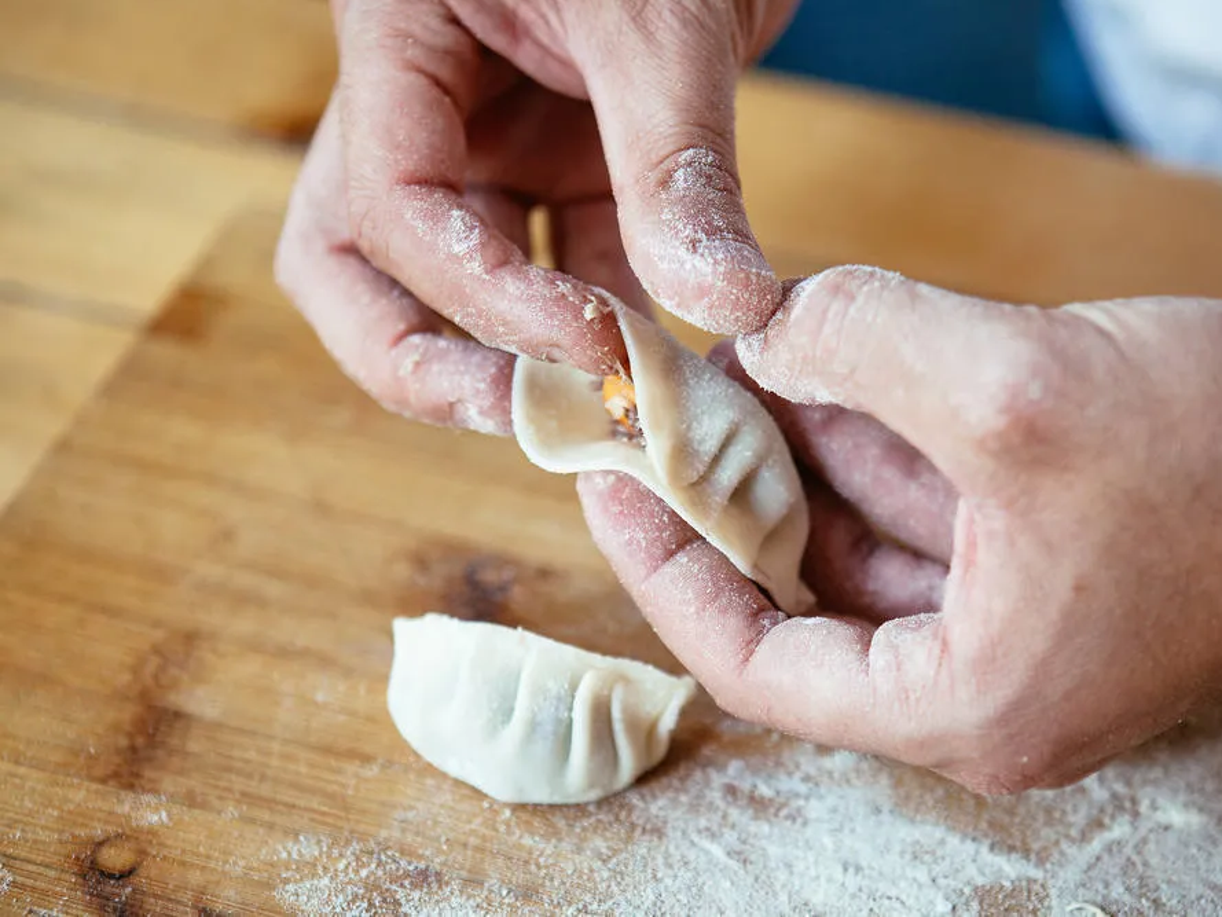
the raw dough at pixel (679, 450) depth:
39 cm
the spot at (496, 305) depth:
38 cm
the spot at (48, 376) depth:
48 cm
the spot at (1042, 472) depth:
32 cm
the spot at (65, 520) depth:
43 cm
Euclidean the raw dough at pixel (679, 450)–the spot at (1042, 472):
9 cm
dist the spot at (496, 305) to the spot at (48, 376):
16 cm
